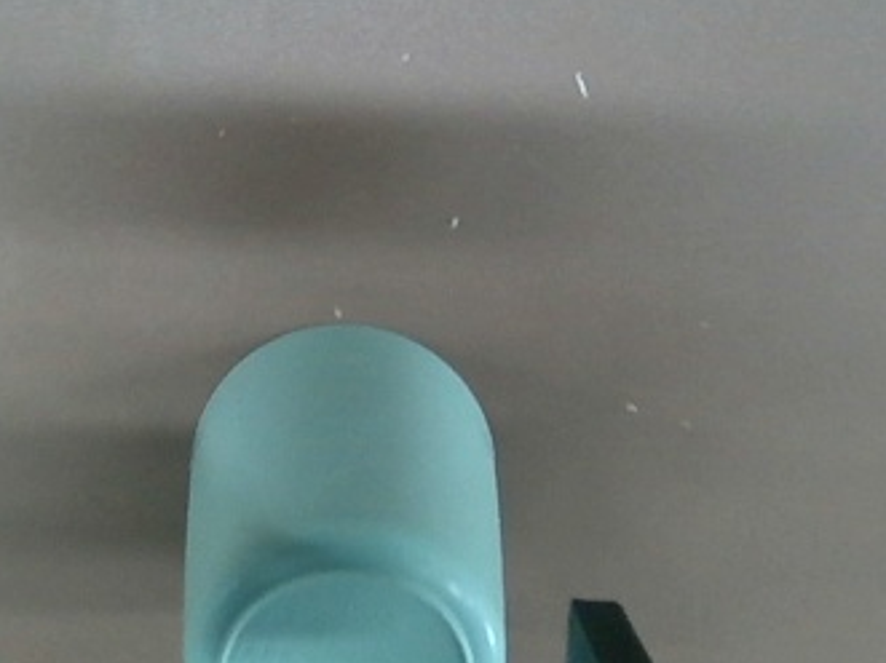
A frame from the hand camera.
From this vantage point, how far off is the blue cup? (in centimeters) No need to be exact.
Close to 17cm.

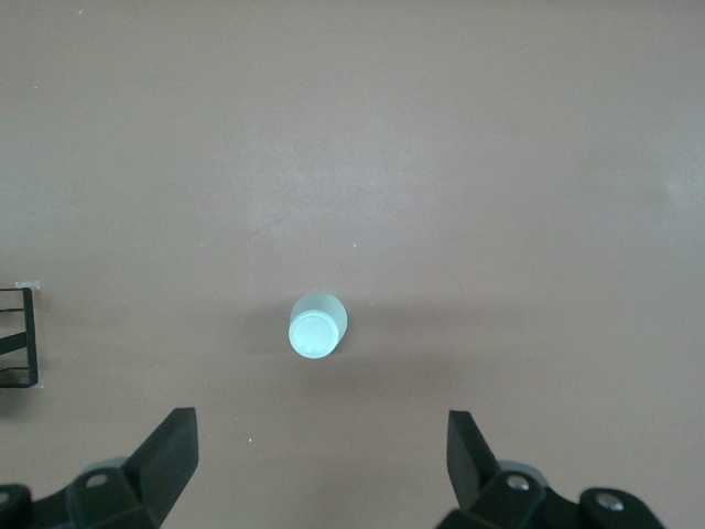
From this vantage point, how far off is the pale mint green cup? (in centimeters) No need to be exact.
Close to 47cm.

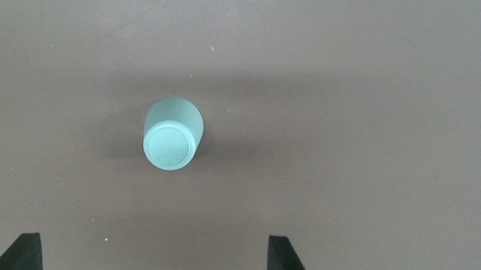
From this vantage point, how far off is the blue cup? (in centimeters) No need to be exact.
Close to 41cm.

